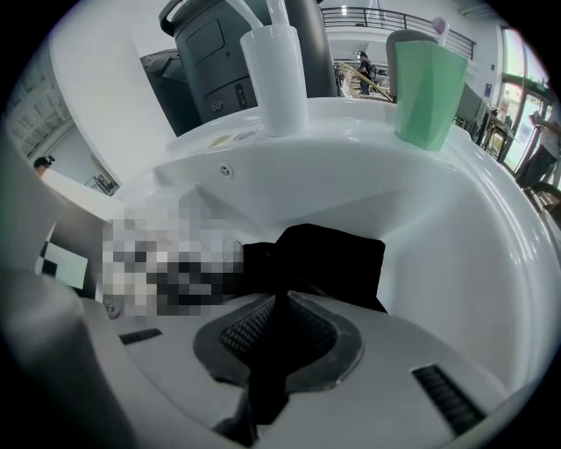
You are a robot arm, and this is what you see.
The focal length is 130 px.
Q: between pixel (213, 187) and pixel (393, 288) which is further from camera
A: pixel (213, 187)
Q: How far away does pixel (244, 107) sit from the point where this was shot? A rough figure will do.
A: 36 centimetres
Q: distance from camera to pixel (365, 193)? A rough figure will do.
A: 12 centimetres
Q: Which would the camera see as farther away: pixel (173, 177) or pixel (295, 221)?
A: pixel (173, 177)
Q: what depth is pixel (370, 120) at
A rough figure will do.
A: 12 centimetres
Q: How far would I have to move to get from pixel (244, 107) to pixel (393, 288) in a straight line? A rough figure will do.
A: 60 centimetres
